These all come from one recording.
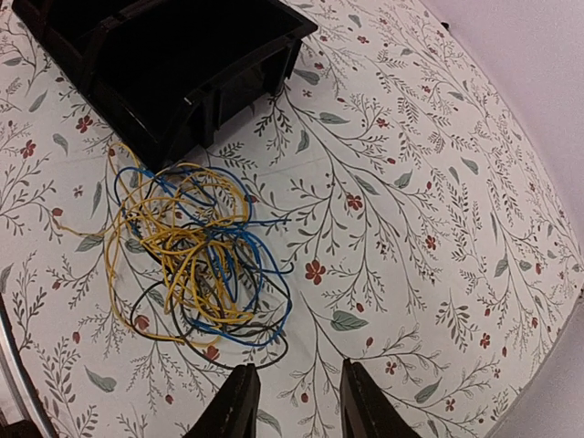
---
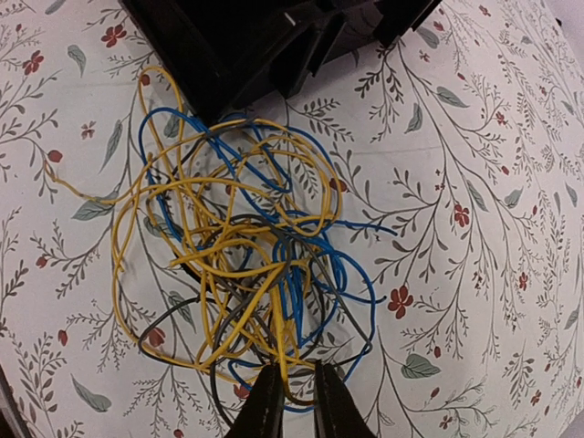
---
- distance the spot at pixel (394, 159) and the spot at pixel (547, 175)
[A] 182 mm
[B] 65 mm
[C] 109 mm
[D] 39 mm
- [A]
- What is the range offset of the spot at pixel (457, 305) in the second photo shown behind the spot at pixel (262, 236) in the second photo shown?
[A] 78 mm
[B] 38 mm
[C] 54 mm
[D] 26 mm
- [D]
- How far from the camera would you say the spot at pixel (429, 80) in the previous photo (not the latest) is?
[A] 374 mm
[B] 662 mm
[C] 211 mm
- [A]
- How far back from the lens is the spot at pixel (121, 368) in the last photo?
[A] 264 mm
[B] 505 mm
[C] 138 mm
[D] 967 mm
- [C]
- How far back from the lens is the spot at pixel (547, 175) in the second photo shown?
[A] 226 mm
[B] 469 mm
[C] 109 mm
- [A]
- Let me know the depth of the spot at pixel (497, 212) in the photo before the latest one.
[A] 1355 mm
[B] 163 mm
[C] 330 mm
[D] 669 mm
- [C]
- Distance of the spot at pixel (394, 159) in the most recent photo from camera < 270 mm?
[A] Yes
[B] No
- [A]
